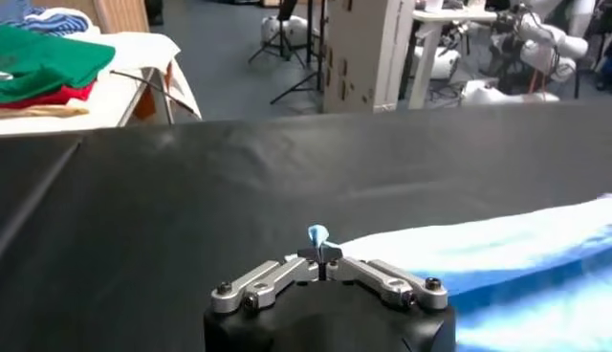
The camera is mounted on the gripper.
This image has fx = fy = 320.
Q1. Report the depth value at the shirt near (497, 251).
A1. 27.6 cm

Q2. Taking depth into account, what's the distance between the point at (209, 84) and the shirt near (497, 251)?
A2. 277.6 cm

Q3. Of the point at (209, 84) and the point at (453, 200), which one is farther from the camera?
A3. the point at (209, 84)

